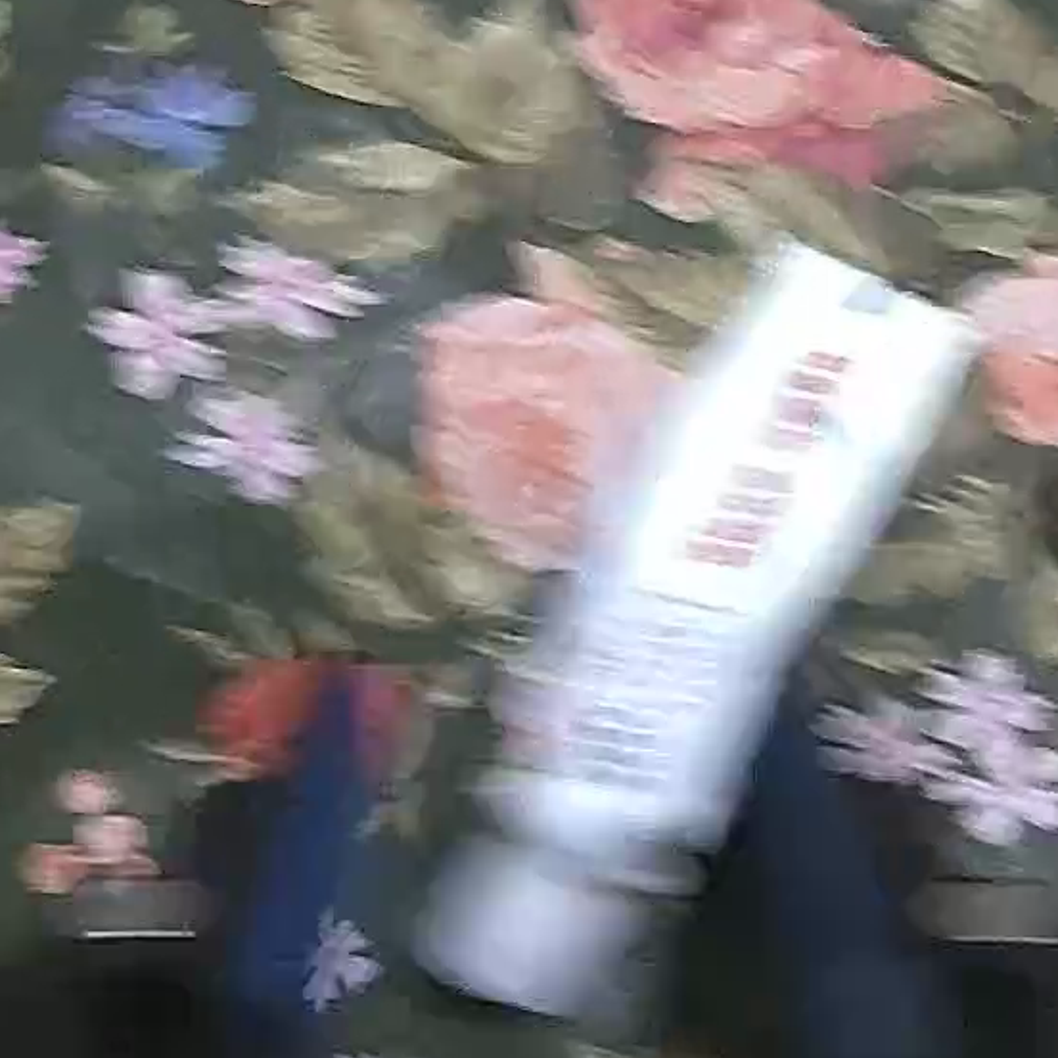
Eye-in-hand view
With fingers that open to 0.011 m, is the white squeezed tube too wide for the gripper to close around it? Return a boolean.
True
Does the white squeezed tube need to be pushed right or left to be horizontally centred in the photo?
Left.
